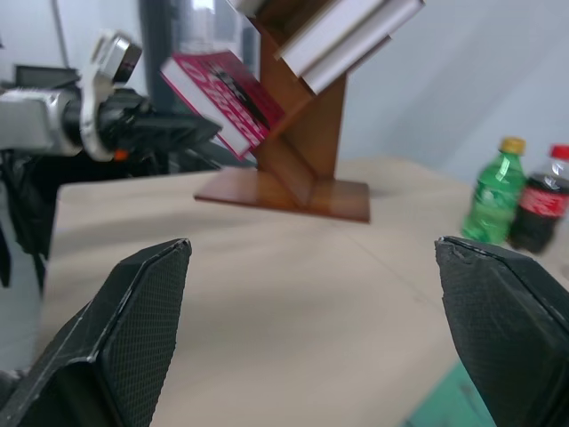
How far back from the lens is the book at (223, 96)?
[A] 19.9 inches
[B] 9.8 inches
[A] 19.9 inches
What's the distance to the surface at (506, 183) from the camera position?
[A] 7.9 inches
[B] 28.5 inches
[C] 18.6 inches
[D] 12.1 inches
[C] 18.6 inches
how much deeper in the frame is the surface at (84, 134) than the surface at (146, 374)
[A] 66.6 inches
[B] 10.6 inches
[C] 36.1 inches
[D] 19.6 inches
[B] 10.6 inches
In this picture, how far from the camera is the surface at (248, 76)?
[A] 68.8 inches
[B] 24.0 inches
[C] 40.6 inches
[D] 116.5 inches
[B] 24.0 inches
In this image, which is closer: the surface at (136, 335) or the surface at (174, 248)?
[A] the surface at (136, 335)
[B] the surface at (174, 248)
[A] the surface at (136, 335)
